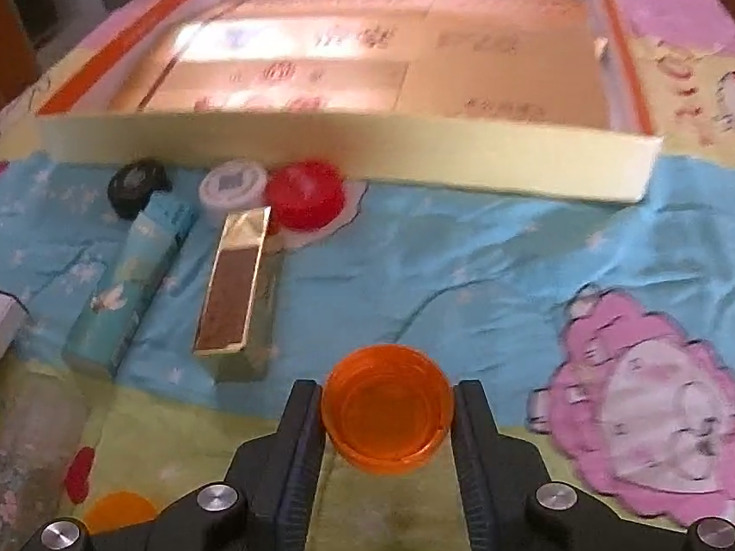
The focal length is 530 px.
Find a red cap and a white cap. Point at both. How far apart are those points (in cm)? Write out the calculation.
Red cap: at (303, 195), depth ≈ 20.0 cm
White cap: at (236, 184), depth ≈ 20.6 cm
Gap across the image ≈ 2.9 cm
Depth gap = 20.6 - 20.0 = 0.6 cm
Straight-line distance = sqrt(gap across the image^2 + depth gap^2) = sqrt(2.9^2 + 0.6^2) = 3.0 cm
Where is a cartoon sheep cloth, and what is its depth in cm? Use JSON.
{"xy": [642, 405], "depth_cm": 14.4}
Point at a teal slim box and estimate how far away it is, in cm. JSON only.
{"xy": [98, 343], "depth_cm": 16.5}
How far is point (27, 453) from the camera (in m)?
0.129
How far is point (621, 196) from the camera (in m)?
0.194
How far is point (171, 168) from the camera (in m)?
0.237
